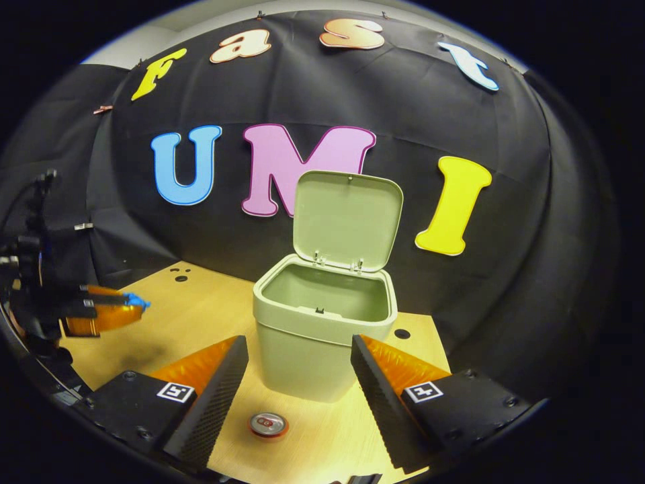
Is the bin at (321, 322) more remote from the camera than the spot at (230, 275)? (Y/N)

N

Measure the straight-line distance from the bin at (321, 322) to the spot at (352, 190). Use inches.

9.6in

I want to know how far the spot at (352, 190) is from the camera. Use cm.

35.5cm

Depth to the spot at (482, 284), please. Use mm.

535mm

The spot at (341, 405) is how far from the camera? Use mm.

307mm

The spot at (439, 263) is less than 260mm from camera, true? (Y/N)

N

